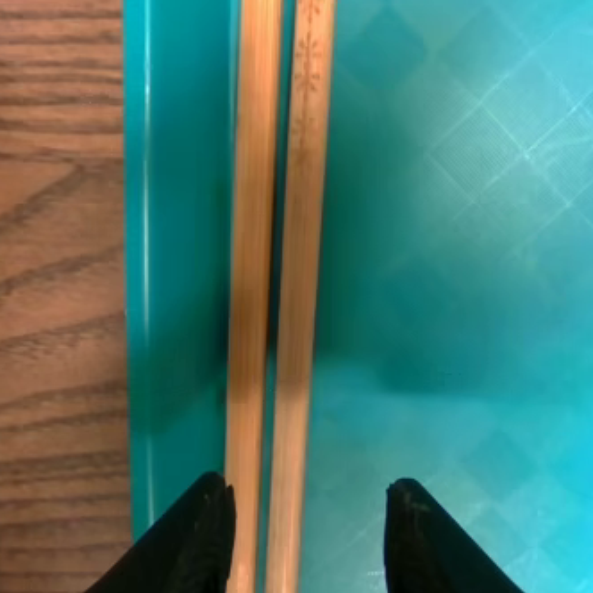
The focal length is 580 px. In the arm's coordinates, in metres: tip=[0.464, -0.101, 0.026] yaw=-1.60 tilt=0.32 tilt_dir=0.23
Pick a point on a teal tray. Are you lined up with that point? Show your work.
Teal tray: pixel (572, 109)
Spot straight below the gripper: (318, 436)
Offset right in the image ≈ 0.047 m
Offset up in the image ≈ 0.067 m
Image right, in the arm's axes = (cos(yaw), sin(yaw)) = (cos(-1.60), sin(-1.60)) = (-0.029, -1.000)
Image up, in the arm's axes = (-sin(yaw), cos(yaw)) = (1.000, -0.029)
Move = offset right × image right + offset up × image up = 0.047 × (-0.029, -1.000) + 0.067 × (1.000, -0.029) = (0.066, -0.049) m
New position = tip + move = (0.464, -0.101) + (0.066, -0.049) = (0.530, -0.150) m
Distance to move = √(0.066² + (-0.049)²) = 0.082 m
Lined up (within 0.02 m)? 0.082 ≥ 0.02, so no
